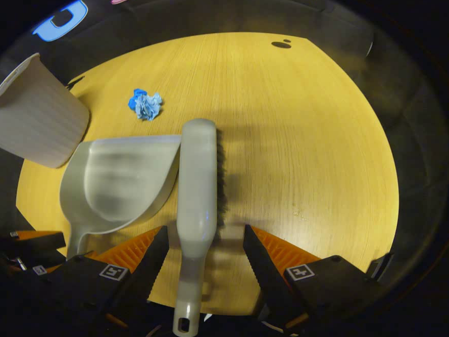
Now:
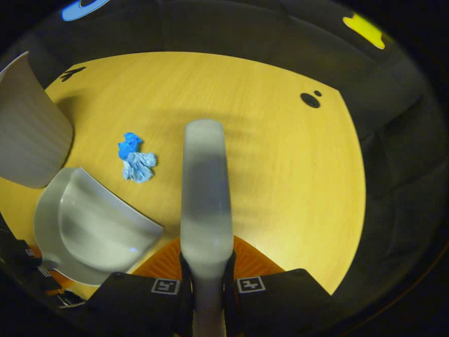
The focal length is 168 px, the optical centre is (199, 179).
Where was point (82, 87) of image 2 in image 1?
[89, 86]
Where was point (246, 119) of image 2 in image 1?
[227, 67]
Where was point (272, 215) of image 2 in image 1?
[272, 119]
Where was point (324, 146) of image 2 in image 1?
[299, 73]
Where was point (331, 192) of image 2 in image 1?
[319, 101]
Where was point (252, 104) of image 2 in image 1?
[229, 59]
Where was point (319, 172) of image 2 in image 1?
[300, 88]
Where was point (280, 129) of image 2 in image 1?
[256, 68]
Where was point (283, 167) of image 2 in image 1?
[268, 88]
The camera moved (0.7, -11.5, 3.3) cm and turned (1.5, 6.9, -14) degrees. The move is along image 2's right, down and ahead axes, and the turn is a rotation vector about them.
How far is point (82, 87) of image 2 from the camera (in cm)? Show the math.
In image 1: (89, 86)
Lens distortion: too large to triangulate
Depth ≈ 28.8 cm
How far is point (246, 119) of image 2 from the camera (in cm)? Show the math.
In image 1: (227, 67)
Lens distortion: too large to triangulate
Depth ≈ 23.2 cm
